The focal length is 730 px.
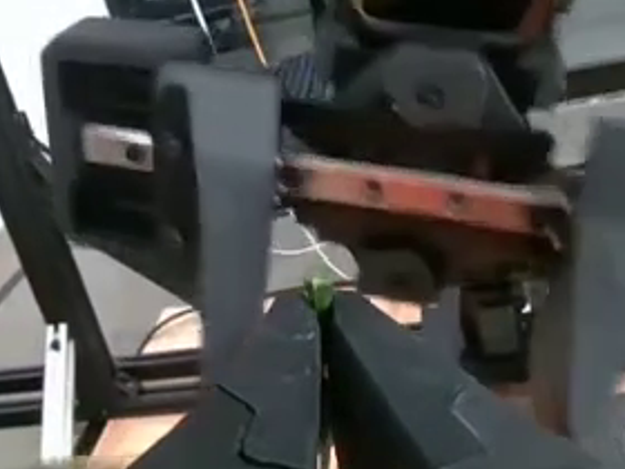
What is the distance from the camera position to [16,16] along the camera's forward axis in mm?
3123

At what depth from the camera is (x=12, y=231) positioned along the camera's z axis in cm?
59.2

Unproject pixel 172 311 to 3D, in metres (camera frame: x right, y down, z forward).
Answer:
(-0.159, 0.087, 0.816)

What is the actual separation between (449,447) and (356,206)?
101 millimetres

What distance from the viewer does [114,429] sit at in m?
0.662

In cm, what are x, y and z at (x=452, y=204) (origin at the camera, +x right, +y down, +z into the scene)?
(2.9, -0.7, 15.6)

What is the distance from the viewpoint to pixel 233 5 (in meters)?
3.525

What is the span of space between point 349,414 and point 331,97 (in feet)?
0.301

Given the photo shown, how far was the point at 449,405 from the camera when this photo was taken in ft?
0.232

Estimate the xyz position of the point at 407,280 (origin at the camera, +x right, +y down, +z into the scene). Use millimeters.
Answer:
(21, 10, 166)

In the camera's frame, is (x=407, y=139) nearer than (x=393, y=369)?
No

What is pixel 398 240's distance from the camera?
0.165 metres

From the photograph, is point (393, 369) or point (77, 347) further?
point (77, 347)

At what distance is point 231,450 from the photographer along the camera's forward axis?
6.2cm

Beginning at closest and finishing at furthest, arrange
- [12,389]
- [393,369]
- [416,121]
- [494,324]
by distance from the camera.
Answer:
[393,369], [416,121], [494,324], [12,389]

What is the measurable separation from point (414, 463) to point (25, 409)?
713 mm

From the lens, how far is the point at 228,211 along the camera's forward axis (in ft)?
0.465

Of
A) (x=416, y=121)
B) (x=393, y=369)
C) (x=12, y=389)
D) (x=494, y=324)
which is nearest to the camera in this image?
(x=393, y=369)

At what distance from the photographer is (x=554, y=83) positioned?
17.5cm

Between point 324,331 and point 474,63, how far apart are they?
3.46 inches

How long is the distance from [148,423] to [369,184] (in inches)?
22.07

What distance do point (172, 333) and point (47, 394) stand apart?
0.166m

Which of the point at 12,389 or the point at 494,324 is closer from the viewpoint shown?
the point at 494,324
